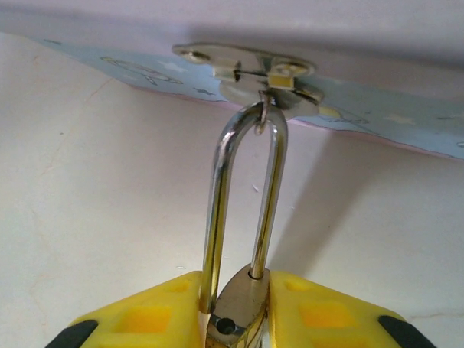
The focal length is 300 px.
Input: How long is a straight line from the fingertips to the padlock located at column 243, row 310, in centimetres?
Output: Roughly 1.2 centimetres.
